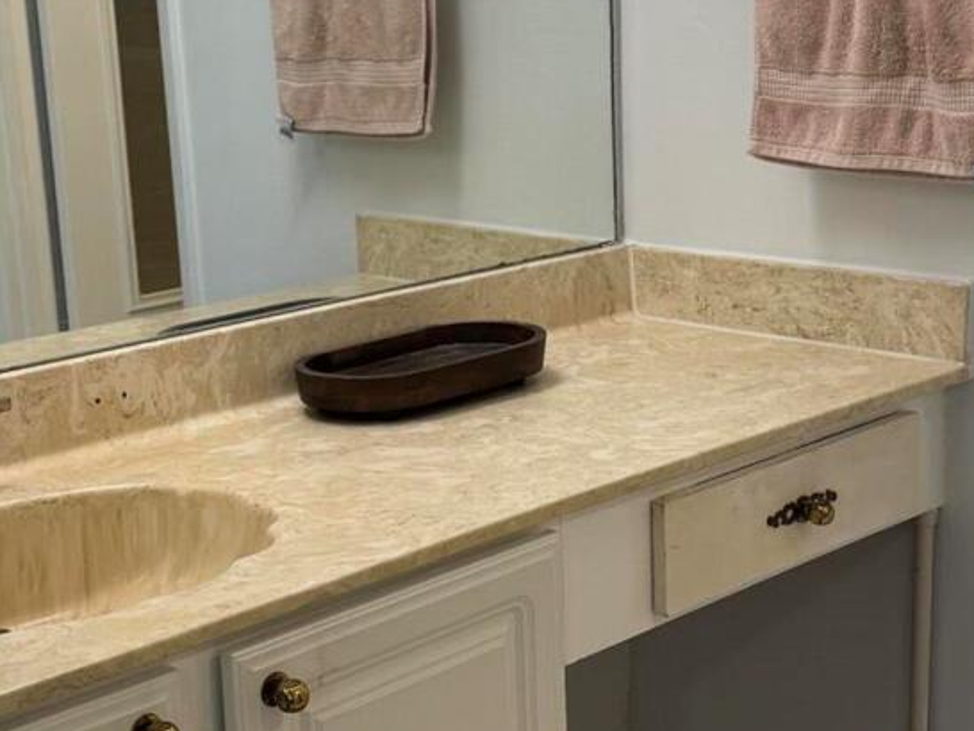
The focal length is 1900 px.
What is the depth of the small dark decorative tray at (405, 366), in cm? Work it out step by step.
Endpoints: (300, 401), (546, 344)
True size ≈ 30.4 cm
Size in the image = √((546 - 300)² + (401 - 344)²) = 253 px
Distance = focal length · true size / size in the image = 1900 · 30.4 / 253 = 228.3 cm
